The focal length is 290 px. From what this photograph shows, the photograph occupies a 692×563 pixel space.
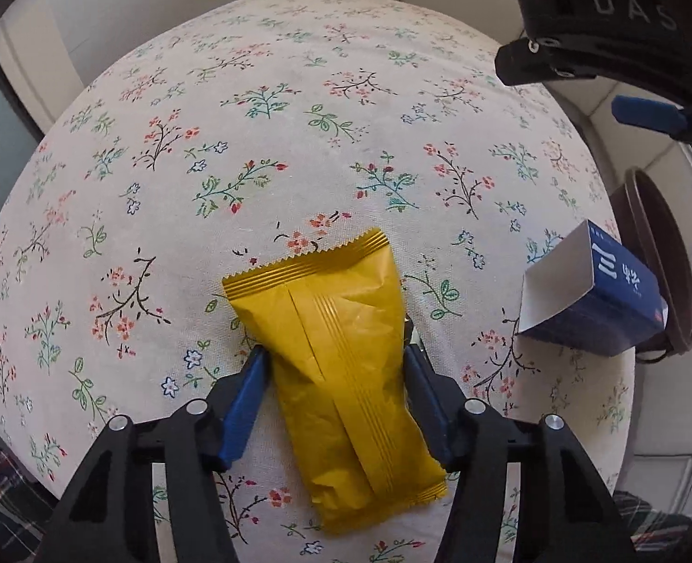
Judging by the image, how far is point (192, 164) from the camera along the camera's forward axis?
143 mm

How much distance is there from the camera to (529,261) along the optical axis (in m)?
0.154

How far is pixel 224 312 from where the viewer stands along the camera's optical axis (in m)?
0.121

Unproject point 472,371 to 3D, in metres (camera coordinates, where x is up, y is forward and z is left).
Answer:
(-0.045, 0.127, -0.064)

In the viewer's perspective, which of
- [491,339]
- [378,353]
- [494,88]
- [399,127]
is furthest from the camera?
[494,88]

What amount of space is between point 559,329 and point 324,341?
132 mm

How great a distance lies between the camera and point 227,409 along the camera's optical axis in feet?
0.243

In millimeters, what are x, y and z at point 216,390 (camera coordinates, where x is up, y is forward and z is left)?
(-36, 82, 42)

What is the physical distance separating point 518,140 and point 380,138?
13.6 centimetres

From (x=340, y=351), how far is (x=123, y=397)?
0.369 feet

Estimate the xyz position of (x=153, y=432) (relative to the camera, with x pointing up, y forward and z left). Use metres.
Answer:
(-0.046, 0.063, 0.058)

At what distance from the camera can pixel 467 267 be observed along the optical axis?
14.5 centimetres

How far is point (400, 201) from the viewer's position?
0.499ft

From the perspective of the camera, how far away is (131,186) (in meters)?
0.133

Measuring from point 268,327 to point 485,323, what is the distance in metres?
0.109

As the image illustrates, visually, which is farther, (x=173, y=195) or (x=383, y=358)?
(x=173, y=195)

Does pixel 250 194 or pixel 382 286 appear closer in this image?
pixel 382 286

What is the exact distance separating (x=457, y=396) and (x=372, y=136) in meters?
0.155

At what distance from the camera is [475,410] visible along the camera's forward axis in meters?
0.072

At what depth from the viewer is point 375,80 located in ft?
0.618

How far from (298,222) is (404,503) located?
0.469 feet

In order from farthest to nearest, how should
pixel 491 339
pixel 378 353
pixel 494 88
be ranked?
pixel 494 88, pixel 491 339, pixel 378 353

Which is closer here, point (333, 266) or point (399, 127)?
point (333, 266)
